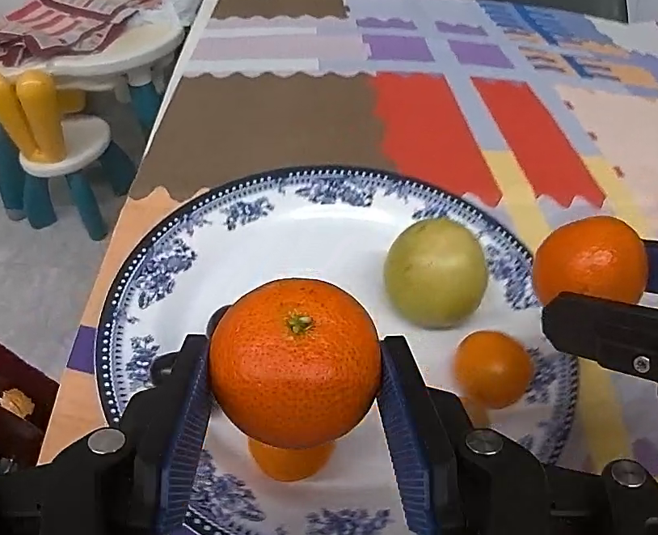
Out of pixel [655, 82] and pixel [394, 267], which one is the farther away? Answer in JSON.
Answer: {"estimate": "pixel [655, 82]"}
What's the length of the vector from pixel [524, 246] to pixel [394, 267]? Report lengths in centimeters. Answer in JSON.
Answer: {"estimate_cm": 8.6}
Are the camera and pixel [82, 70] separated by more than 40 cm? Answer in JSON.
Answer: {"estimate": true}
Let me know whether pixel [413, 487] is farther from the camera than 20 cm. Answer in JSON.
Answer: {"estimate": false}
What is the true 3D distance from pixel [413, 487] to pixel [540, 375]? Report lengths in centimeters. Answer in JSON.
Answer: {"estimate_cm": 14.8}
Okay, pixel [108, 40] versus pixel [540, 375]: which one's closer to the camera? Answer in JSON.
Answer: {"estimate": "pixel [540, 375]"}
Pixel [524, 246] is how far from the camera? Report lengths in centimeters. Answer in JSON.
Answer: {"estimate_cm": 25.5}
If you measured straight from pixel [108, 40] to pixel [655, 82] with a ruler, what would you get? Report lengths in centimeters. Answer in JSON.
Answer: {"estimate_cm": 113.0}
